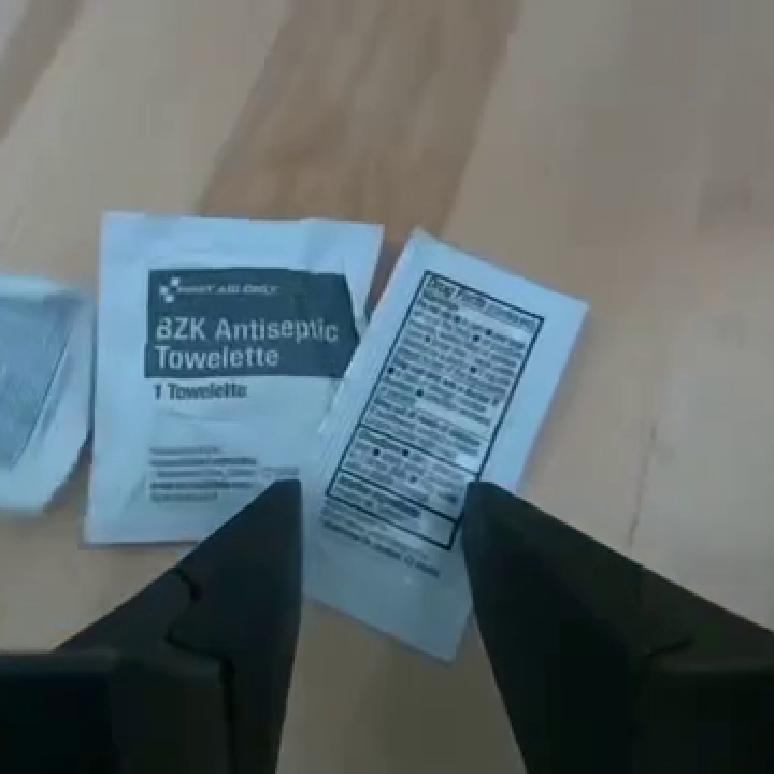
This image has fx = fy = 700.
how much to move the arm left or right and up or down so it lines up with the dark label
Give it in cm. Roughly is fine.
2 centimetres left and 3 centimetres up
